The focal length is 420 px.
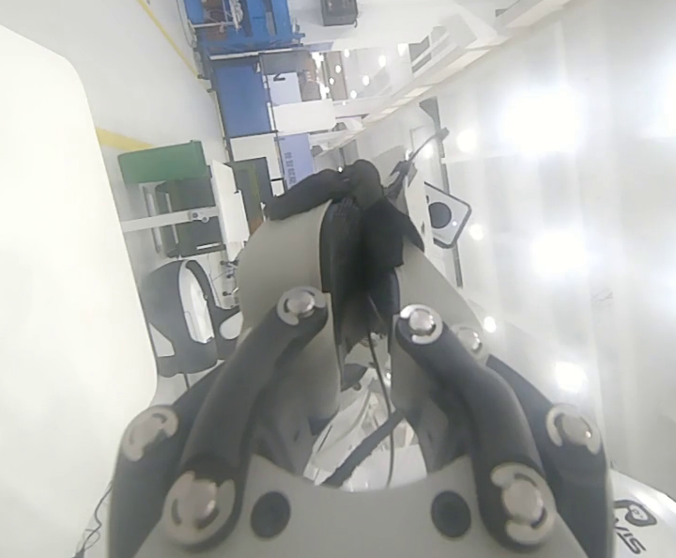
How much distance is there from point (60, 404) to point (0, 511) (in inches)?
4.49

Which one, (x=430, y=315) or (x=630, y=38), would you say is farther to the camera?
(x=630, y=38)

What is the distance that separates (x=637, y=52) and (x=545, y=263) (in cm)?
254.1

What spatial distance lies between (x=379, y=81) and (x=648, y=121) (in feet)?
14.67

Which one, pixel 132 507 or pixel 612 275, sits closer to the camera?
pixel 132 507

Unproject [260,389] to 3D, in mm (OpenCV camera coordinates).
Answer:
(-14, 20, 88)

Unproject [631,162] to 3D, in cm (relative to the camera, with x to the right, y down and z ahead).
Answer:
(249.8, -99.4, 323.3)

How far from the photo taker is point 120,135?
8.727 ft

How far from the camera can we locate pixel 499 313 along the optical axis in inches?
247.99

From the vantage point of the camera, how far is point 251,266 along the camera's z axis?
133 mm

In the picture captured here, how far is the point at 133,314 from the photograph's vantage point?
2.281ft

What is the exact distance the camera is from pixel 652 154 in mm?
2991

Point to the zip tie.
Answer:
(386,391)

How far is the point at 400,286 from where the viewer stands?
0.395 feet

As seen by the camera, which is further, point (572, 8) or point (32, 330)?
point (572, 8)

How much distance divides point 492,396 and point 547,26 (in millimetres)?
5079

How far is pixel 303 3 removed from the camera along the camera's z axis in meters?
4.78

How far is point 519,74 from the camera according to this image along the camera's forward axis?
14.542 feet
